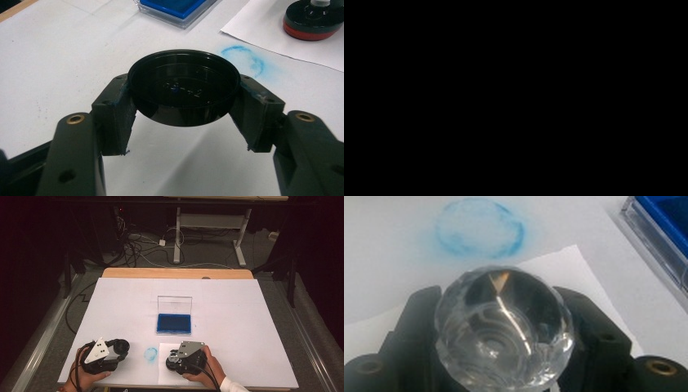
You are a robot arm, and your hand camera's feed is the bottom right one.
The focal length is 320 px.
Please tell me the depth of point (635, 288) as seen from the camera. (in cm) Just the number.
17
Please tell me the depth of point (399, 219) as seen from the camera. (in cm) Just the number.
17
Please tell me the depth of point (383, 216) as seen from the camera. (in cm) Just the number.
17
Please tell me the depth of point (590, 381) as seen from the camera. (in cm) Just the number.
8
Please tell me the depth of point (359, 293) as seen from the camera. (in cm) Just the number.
14
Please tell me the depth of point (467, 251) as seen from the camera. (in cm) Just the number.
17
